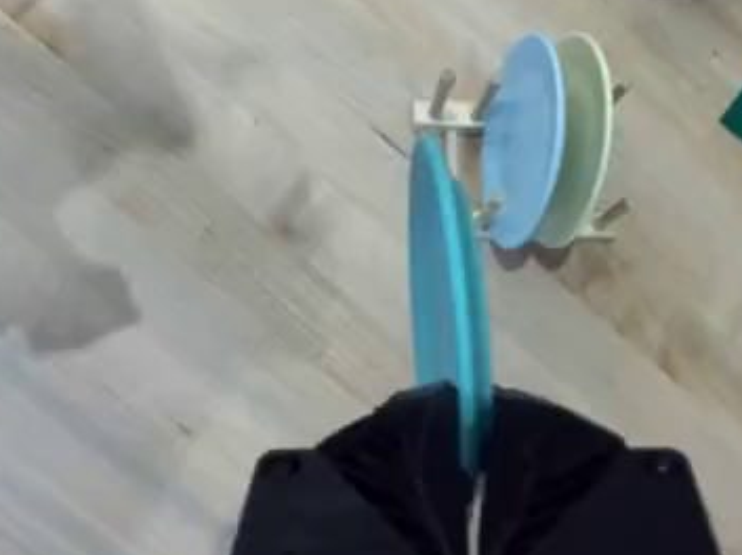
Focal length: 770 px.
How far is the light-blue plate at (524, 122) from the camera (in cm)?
39.0
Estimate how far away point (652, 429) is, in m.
0.487
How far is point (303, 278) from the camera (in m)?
0.461
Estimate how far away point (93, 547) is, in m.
0.431
